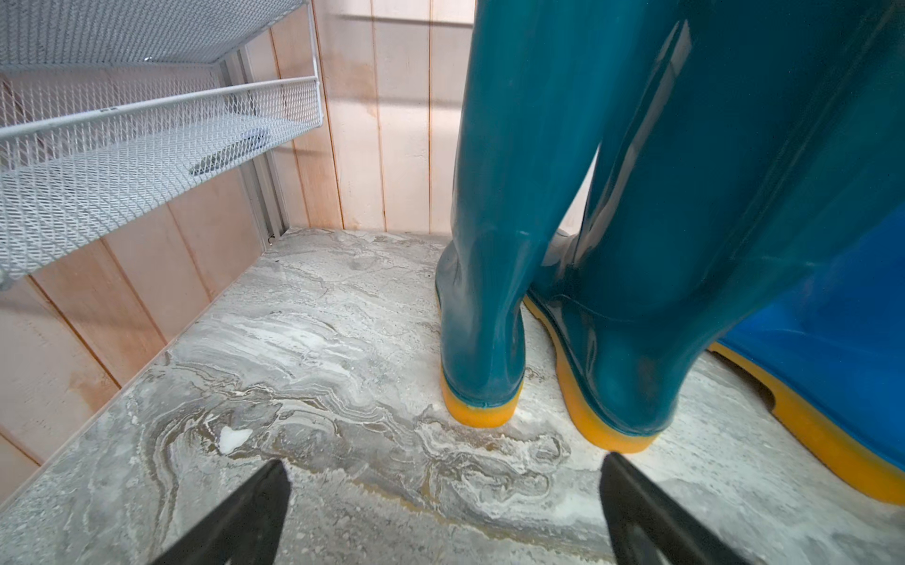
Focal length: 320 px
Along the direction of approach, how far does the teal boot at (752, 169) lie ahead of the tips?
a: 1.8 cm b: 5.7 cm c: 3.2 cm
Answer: b
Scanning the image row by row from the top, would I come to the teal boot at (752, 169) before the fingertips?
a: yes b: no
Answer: a
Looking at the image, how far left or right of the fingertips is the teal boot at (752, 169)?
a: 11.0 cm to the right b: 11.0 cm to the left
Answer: a
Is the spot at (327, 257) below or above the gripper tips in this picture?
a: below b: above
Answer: b
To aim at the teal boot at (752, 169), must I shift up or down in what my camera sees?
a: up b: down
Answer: a
